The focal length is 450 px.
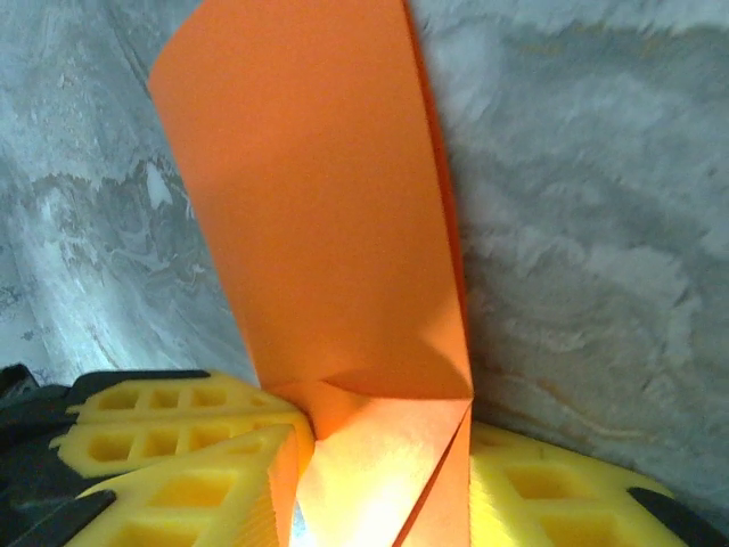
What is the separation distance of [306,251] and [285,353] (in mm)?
38

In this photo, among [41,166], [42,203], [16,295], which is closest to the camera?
[41,166]

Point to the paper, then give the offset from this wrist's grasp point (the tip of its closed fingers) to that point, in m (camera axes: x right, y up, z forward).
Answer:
(330, 227), offset (-0.009, 0.046, 0.008)

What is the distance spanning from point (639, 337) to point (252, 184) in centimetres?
9.4

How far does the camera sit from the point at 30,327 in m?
0.579

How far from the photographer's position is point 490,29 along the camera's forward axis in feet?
0.217

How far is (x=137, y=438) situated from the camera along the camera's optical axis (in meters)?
0.114

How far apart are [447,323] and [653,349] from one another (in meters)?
0.034

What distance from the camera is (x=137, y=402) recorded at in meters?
0.127

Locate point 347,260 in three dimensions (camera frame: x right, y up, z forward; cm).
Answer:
(-0.4, 0.3, 10.0)

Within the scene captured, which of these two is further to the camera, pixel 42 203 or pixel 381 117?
pixel 42 203

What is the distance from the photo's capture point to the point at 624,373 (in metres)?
0.066

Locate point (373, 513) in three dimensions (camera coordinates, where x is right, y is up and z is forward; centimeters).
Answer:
(0.2, -6.6, 12.3)

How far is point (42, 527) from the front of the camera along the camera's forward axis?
0.186 feet

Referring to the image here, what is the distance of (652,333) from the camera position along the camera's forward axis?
62 millimetres

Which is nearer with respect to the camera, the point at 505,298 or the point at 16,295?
the point at 505,298

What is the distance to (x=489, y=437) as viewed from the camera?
81 mm

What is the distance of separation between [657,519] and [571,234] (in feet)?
0.128
